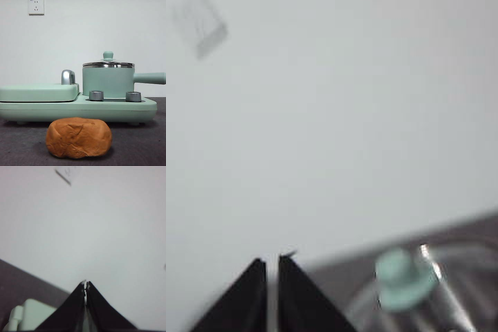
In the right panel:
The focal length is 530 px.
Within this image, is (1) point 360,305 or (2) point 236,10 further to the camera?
(2) point 236,10

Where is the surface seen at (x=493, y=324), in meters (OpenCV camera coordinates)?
(0.103, 0.102, 0.361)

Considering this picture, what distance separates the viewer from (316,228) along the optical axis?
92.9cm

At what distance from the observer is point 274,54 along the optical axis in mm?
818

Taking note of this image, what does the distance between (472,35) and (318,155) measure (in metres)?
0.30

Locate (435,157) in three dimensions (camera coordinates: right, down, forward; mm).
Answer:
(153, -13, 816)

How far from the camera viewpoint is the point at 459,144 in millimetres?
796

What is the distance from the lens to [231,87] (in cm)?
86.2

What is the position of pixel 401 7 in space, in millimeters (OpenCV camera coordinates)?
(93, -216, 732)

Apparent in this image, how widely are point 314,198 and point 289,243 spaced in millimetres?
107

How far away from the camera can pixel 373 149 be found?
0.84 m

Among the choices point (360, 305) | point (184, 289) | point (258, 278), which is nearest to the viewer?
point (258, 278)

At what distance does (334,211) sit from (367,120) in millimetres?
178

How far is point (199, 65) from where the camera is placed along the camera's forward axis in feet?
2.83

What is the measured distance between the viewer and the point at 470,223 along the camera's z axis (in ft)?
2.73

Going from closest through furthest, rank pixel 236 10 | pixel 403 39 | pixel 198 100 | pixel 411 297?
pixel 411 297 < pixel 403 39 < pixel 236 10 < pixel 198 100

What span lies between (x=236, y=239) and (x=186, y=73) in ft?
1.06

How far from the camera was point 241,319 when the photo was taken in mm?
90

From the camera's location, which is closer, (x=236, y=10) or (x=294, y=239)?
(x=236, y=10)

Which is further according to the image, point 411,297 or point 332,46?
point 332,46

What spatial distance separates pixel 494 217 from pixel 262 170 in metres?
0.38

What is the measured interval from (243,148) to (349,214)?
214mm

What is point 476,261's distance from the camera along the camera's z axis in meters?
0.44
